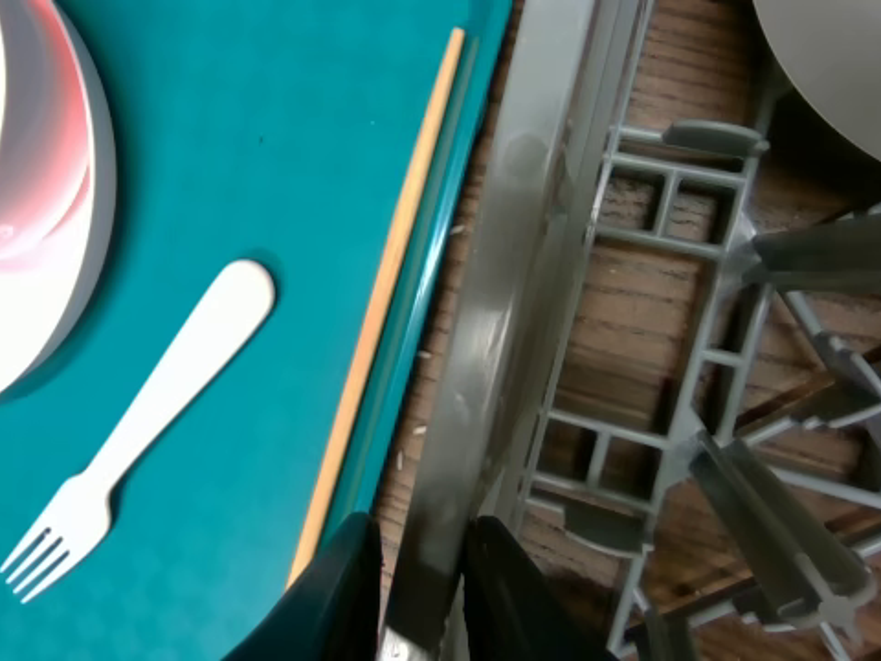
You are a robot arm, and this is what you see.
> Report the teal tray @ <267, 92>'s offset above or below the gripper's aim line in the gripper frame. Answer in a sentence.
On the wrist cam picture, the teal tray @ <267, 92> is away from where the fingers aim, vertically, by 6.0 centimeters up.
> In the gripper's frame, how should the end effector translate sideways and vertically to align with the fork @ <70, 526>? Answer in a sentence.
In the gripper's own frame, pointing the fingers straight at the fork @ <70, 526> calls for a shift of 13.4 centimeters left and 9.2 centimeters down.
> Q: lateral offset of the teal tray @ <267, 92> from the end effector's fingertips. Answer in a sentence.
The side-to-side move that centers the gripper on the teal tray @ <267, 92> is 5.2 centimeters left.
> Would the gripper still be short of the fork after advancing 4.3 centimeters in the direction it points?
yes
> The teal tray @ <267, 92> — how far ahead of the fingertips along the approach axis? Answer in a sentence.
Projected onto the approach axis, the distance from the fingertips to the teal tray @ <267, 92> comes to 14.2 centimeters.
